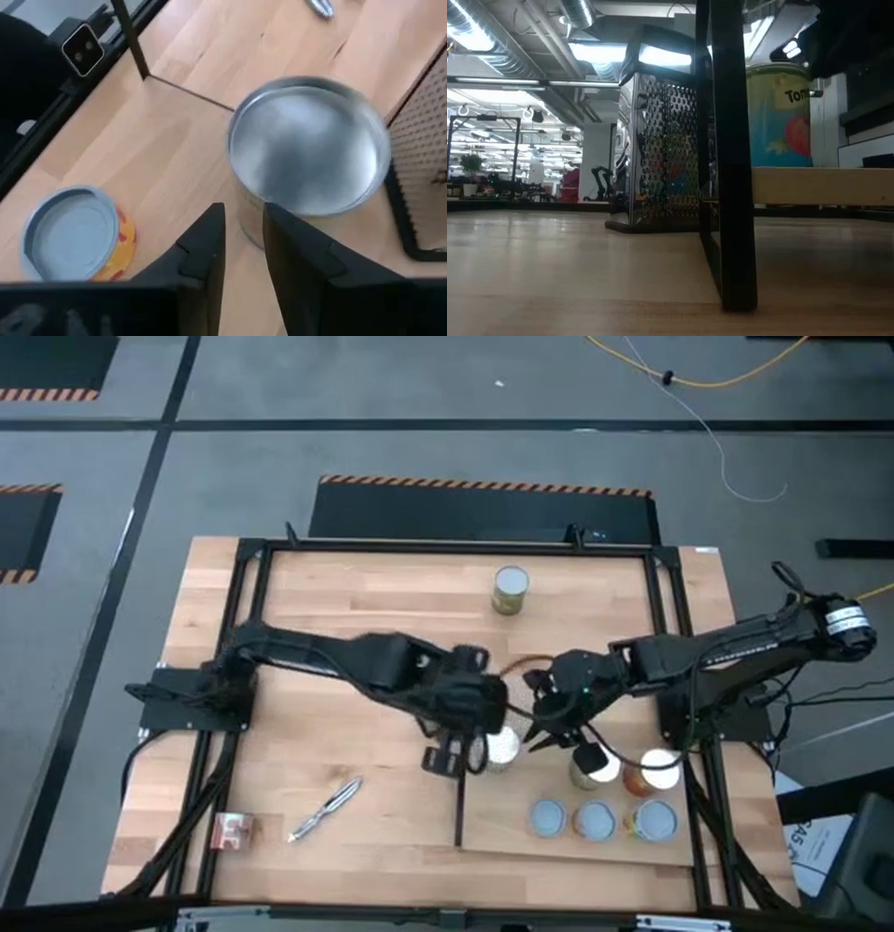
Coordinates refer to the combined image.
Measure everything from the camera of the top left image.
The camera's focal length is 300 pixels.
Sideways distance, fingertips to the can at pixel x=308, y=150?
2.6 cm right
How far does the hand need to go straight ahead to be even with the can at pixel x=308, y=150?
2.5 cm
